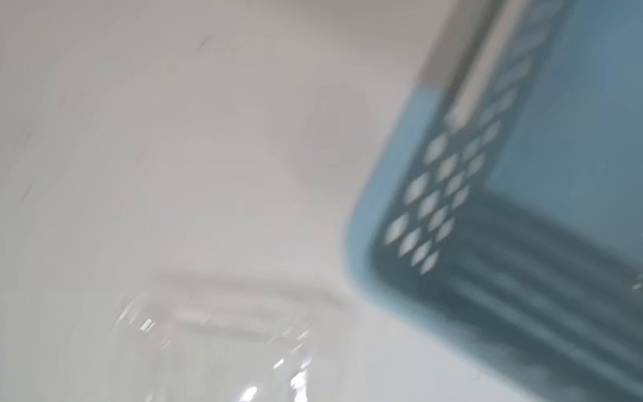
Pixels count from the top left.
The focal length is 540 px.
Relative to the camera, point (21, 312) sits at a depth of 31.8 cm.
Relative to the camera, point (168, 0) sits at a depth of 34.7 cm.
Relative to the camera, point (67, 165) sits at a depth of 33.8 cm.
